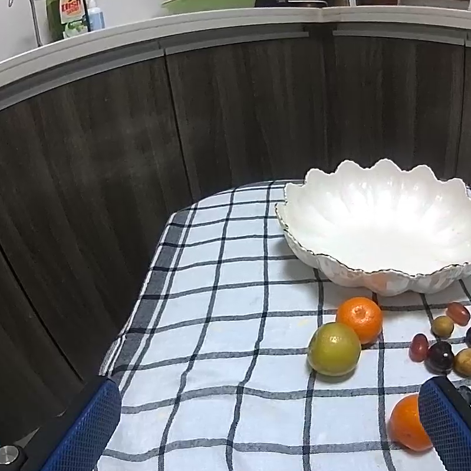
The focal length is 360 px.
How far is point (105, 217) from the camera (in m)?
0.632
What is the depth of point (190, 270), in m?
0.463
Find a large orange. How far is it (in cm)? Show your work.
Pixel: (363, 315)
Opposite edges: (344, 301), (379, 333)
Size in the image = √((379 - 344)² + (333 - 301)²) = 47 px
Physical size ≈ 4.6 cm
Depth = focal length · physical size / size in the image = 360 · 4.6 / 47 = 35.2 cm
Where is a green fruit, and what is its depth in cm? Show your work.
Pixel: (333, 349)
Opposite edges: (326, 375), (343, 323)
Size in the image = √((343 - 326)² + (375 - 323)²) = 55 px
Physical size ≈ 4.7 cm
Depth = focal length · physical size / size in the image = 360 · 4.7 / 55 = 30.8 cm
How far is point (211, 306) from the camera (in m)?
0.408
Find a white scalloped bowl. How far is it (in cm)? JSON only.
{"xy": [386, 229], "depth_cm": 49.8}
